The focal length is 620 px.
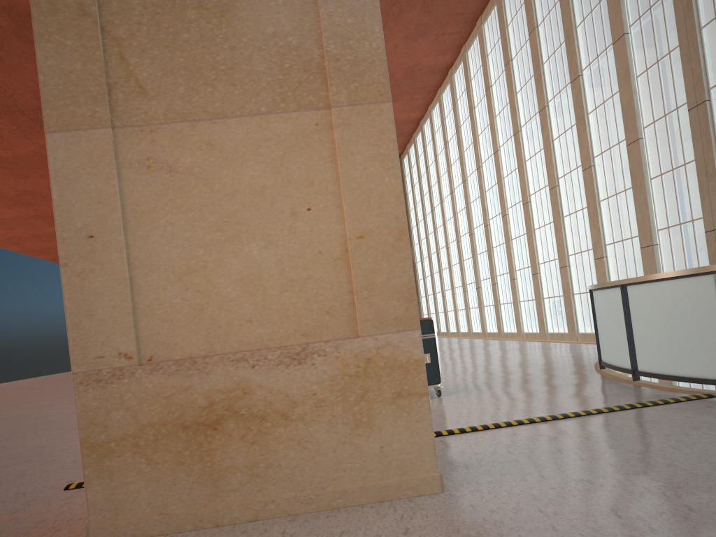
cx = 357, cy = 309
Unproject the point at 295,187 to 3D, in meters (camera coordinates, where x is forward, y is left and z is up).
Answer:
(5.50, 0.56, 1.08)

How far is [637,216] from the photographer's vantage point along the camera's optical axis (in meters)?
20.8

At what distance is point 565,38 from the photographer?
24337 millimetres

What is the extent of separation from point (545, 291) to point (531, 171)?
229 inches

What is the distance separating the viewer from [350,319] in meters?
5.51

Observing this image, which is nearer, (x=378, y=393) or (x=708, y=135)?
(x=378, y=393)

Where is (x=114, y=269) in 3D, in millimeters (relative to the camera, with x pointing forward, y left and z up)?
(5308, 2090, 339)

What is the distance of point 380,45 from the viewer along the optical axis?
18.3 ft

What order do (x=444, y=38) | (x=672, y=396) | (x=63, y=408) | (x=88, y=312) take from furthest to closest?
(x=444, y=38) → (x=63, y=408) → (x=672, y=396) → (x=88, y=312)

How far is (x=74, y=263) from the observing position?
5279 millimetres

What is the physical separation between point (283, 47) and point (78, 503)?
5.22m

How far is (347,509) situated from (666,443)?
3.32m

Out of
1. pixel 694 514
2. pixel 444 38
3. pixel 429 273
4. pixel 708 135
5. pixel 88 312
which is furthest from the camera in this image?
pixel 429 273

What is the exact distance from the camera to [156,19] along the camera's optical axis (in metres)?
5.45

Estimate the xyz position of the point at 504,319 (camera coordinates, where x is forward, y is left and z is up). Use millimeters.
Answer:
(36121, -8552, -632)

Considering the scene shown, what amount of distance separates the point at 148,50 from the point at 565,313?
25065 millimetres

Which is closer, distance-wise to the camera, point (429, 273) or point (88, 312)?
point (88, 312)

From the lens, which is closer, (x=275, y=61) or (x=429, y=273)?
(x=275, y=61)

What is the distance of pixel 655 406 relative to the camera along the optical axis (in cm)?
820

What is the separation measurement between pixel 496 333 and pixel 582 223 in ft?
44.1

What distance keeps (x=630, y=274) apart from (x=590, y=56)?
8.24 metres

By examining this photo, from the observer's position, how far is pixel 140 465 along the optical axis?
5267 millimetres

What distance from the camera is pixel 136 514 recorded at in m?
5.25
